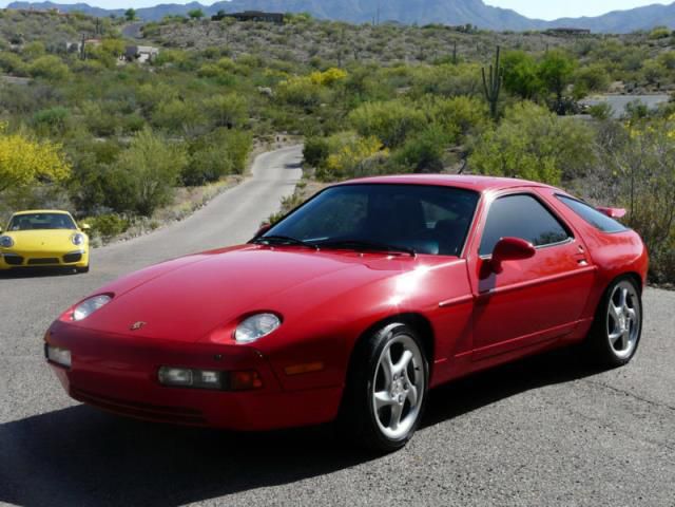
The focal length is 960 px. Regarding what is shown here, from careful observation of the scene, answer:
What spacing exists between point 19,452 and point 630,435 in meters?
3.36

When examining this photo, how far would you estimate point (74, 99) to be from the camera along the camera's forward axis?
71.9 metres

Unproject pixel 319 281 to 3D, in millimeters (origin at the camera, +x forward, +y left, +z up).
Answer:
(4961, 96, -145)

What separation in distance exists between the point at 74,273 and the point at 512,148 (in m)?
15.7

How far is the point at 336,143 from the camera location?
53469 millimetres

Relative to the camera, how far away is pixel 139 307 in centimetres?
495

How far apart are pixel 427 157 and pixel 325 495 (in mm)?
39530

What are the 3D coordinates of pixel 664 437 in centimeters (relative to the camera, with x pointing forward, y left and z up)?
(543, -186, -104)

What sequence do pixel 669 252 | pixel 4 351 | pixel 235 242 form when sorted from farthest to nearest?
pixel 235 242 → pixel 669 252 → pixel 4 351

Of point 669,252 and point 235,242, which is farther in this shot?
point 235,242

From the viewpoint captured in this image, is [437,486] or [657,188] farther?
[657,188]

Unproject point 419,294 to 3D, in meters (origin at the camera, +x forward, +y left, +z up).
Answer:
(5.13, -0.44, -0.22)

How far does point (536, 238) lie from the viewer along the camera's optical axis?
6.30 metres

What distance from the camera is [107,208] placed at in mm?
38062

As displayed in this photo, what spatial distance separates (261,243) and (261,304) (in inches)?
55.9

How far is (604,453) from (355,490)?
4.92ft

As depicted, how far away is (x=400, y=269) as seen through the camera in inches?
206

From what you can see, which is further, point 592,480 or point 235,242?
point 235,242

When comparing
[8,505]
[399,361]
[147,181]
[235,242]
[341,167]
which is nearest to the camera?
[8,505]

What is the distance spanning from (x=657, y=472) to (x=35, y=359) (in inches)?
187

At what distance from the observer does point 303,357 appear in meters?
4.57

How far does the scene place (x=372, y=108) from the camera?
178 feet

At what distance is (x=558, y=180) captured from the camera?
83.6 ft
